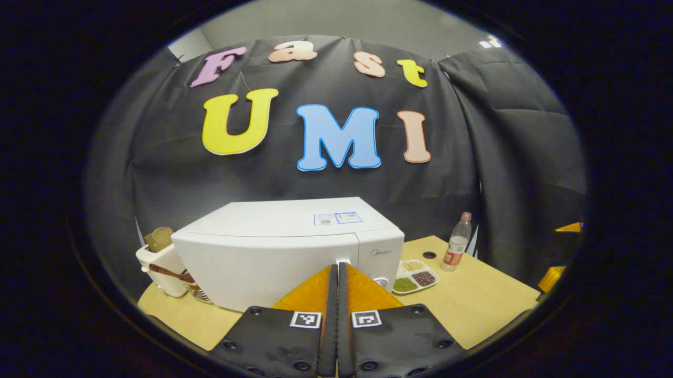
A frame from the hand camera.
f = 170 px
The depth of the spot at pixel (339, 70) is 61.9 centimeters.
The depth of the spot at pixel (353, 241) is 23.8 centimeters.
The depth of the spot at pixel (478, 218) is 81.1 centimeters.
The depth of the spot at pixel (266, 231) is 26.2 centimeters.
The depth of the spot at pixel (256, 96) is 57.2 centimeters.
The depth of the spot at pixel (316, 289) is 10.4 centimeters.
